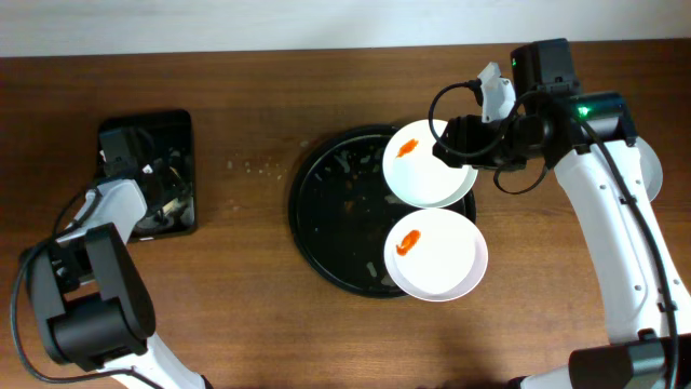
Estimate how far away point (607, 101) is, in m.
0.481
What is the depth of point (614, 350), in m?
0.414
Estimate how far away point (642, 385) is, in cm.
41.0
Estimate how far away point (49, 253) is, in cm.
48.6
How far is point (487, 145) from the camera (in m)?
0.627
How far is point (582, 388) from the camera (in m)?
0.479
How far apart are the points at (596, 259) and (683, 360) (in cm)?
11.5
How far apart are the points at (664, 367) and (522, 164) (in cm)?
32.6
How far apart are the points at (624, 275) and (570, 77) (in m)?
0.225
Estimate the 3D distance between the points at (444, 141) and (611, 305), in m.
0.322
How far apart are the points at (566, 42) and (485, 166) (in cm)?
17.9
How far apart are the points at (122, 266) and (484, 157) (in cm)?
44.5
